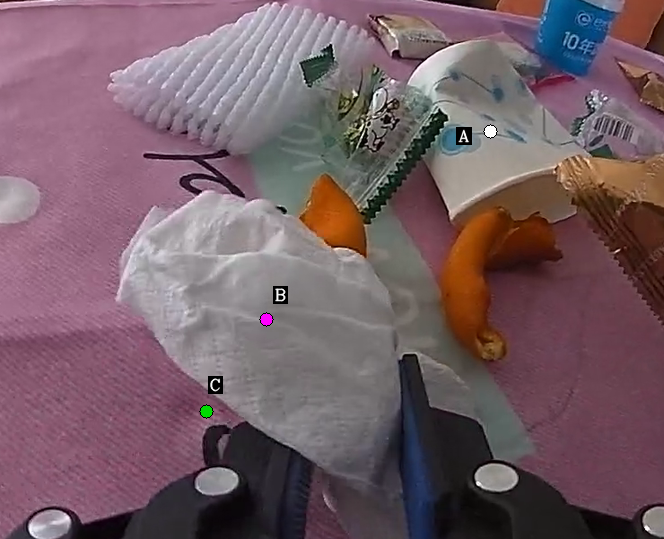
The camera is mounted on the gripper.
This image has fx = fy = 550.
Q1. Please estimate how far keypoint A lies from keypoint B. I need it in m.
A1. 0.137m

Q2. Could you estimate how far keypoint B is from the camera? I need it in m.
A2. 0.102m

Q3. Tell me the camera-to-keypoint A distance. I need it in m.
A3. 0.200m

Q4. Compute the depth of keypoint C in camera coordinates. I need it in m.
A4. 0.135m

